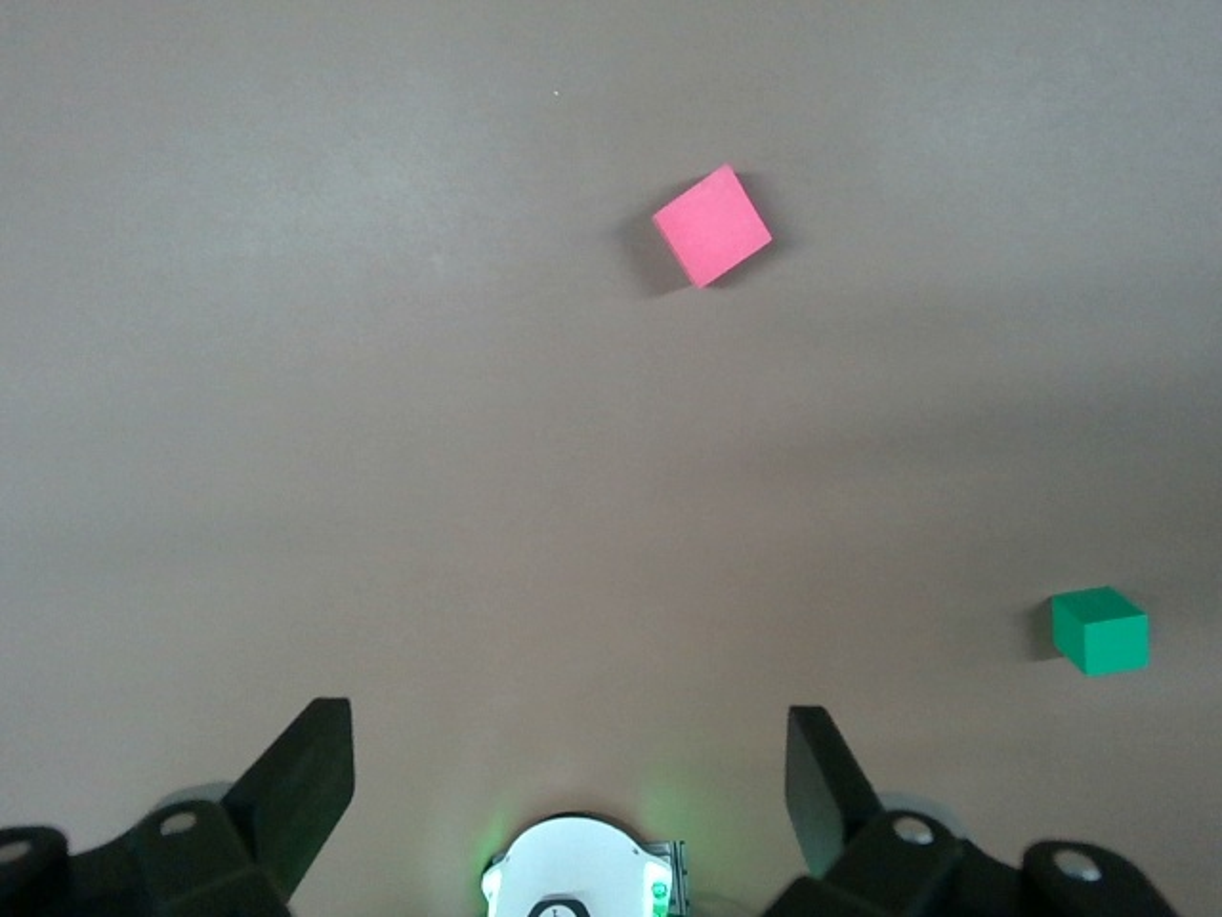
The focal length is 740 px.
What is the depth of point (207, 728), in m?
0.703
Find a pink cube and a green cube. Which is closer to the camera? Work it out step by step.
Pink cube: at (711, 224), depth: about 50.5 cm
Green cube: at (1100, 629), depth: about 58.9 cm
Comparison: 50.5 < 58.9
Answer: pink cube
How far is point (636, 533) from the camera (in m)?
0.629
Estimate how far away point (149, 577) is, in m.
0.658
